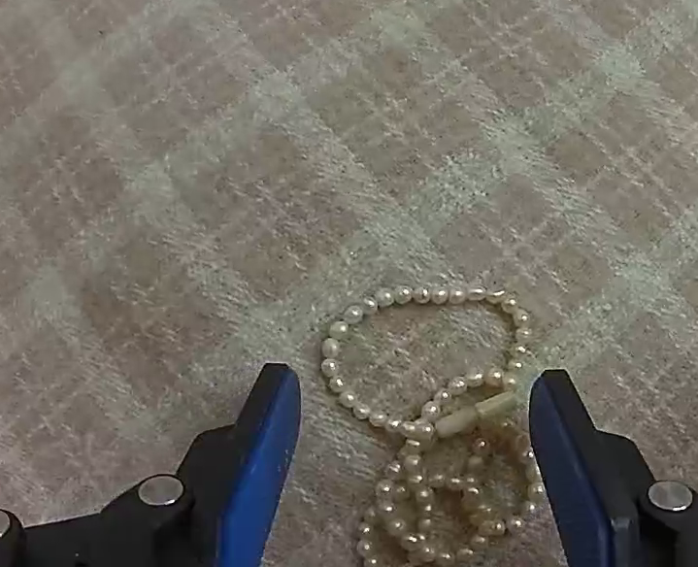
**Tell me how far into the scene the spot at (421, 434) sits, measured from the camera. Measure in centimeters. Digits only.**
13.0

**What's the length of the vector from the spot at (421, 434) to the spot at (459, 447) (centimeters)? Digits only.**
1.0

**Find the depth of the spot at (346, 453). Measure in centimeters. Digits only.**
13.5

